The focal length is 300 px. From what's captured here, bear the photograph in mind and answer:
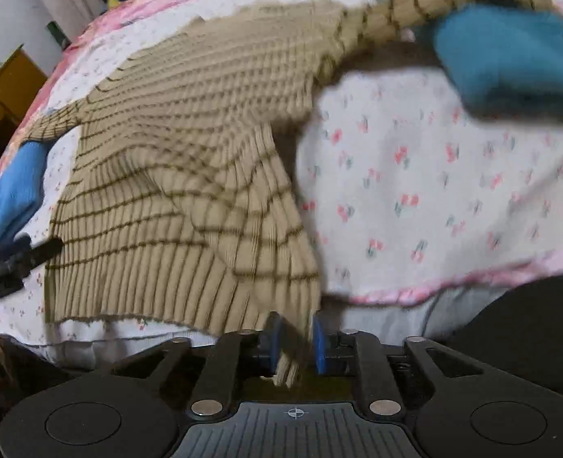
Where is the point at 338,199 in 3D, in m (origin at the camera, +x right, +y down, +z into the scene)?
(0.043, -0.022, 0.225)

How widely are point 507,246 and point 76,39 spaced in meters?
1.60

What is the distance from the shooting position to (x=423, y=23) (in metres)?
0.23

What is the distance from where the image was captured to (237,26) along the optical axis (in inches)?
14.70

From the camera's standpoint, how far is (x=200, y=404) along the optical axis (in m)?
0.06

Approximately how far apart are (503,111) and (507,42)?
0.07 metres

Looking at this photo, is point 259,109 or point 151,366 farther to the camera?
point 259,109

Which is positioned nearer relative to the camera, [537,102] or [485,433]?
[485,433]

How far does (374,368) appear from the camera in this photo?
7.0 centimetres

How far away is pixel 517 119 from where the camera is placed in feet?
0.68

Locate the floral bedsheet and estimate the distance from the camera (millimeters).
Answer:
(439, 192), 204 millimeters

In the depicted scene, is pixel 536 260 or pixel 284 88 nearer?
pixel 536 260

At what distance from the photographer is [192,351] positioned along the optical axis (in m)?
0.08

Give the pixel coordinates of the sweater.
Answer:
[182,159]

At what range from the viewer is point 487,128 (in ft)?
0.70

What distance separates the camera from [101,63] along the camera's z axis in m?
0.54

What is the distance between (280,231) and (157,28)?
64.0 centimetres

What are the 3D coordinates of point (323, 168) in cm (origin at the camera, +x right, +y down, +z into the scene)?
(3.3, -4.9, 24.0)

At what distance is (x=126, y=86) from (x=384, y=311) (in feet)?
1.52
